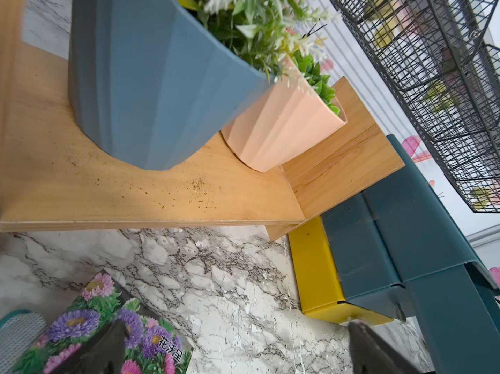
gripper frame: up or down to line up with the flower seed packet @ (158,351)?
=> down
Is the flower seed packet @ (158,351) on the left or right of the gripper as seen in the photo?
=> left
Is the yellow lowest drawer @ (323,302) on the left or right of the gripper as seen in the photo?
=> right
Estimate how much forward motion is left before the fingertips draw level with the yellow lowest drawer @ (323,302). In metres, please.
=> 0.182 metres
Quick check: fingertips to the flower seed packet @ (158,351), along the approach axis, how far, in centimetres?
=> 6.2 centimetres
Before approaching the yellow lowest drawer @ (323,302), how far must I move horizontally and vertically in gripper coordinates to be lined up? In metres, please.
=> 0.130 metres to the right; 0.191 metres down
